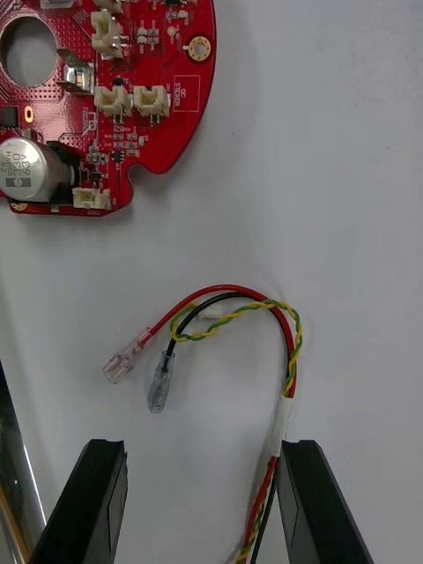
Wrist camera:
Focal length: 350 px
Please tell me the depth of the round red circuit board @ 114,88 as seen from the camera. Approx. 0.090 m
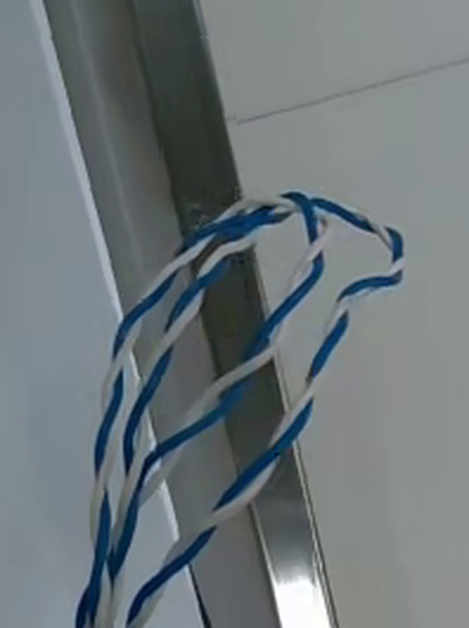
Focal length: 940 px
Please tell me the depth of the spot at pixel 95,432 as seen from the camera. Approx. 0.187 m
